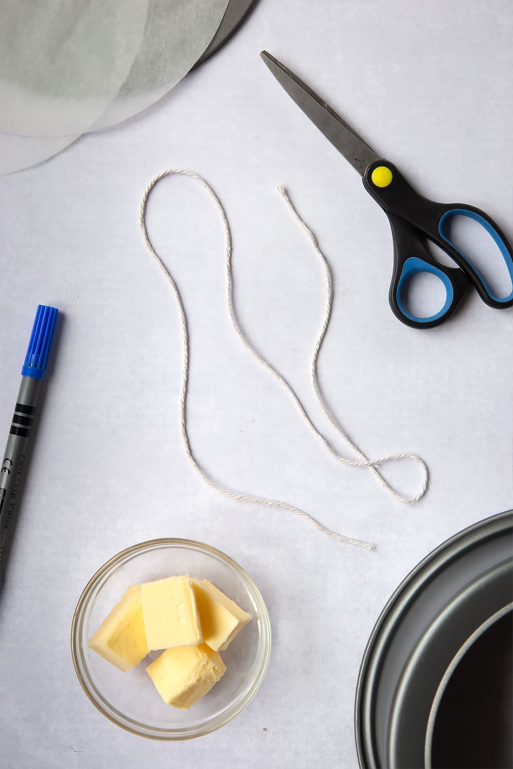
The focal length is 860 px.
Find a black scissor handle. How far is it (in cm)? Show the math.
Position in the image: (417, 264)
Opposite edges: (391, 214), (439, 323)
Size in pixels = sqrt((439 - 391)^2 + (323 - 214)^2) = 119 px
True size: about 6.3 cm
Distance from the camera = focal length * true size / size in pixels = 860 * 6.3 / 119 = 45.5 cm
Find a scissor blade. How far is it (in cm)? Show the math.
Position in the image: (323, 117)
Opposite edges: (261, 52), (368, 164)
Size in pixels = sqrt((368 - 261)^2 + (164 - 52)^2) = 155 px
True size: about 8.1 cm
Distance from the camera = focal length * true size / size in pixels = 860 * 8.1 / 155 = 44.9 cm
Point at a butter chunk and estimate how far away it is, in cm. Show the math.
Position in the image: (122, 633)
Opposite edges: (115, 666), (134, 585)
Size in pixels = sqrt((134 - 115)^2 + (666 - 585)^2) = 83 px
True size: about 4.1 cm
Distance from the camera = focal length * true size / size in pixels = 860 * 4.1 / 83 = 42.5 cm
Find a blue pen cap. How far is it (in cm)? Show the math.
Position in the image: (40, 342)
Opposite edges: (32, 378), (48, 307)
Size in pixels = sqrt((48 - 32)^2 + (378 - 307)^2) = 73 px
True size: about 3.9 cm
Distance from the camera = focal length * true size / size in pixels = 860 * 3.9 / 73 = 45.9 cm
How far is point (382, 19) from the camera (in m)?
0.459
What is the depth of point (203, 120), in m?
0.461
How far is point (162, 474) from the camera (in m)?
0.458
